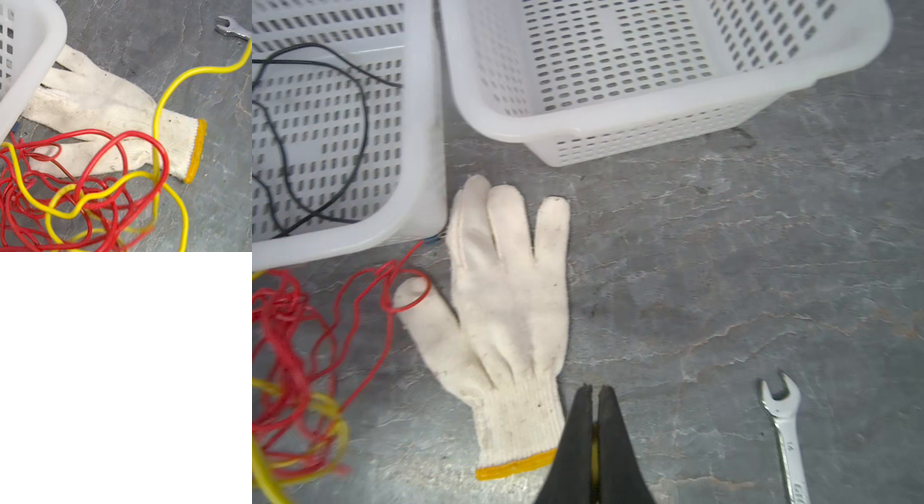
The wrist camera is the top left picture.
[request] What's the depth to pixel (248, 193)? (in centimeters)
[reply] ~27.7 centimeters
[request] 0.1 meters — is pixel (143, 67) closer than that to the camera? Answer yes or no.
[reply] no
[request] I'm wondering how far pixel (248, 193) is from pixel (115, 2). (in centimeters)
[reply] ~26.6 centimeters
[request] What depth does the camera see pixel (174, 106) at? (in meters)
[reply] ~0.306 meters
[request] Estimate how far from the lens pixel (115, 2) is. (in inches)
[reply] ~14.5 inches
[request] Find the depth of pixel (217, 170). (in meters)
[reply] ~0.280 meters
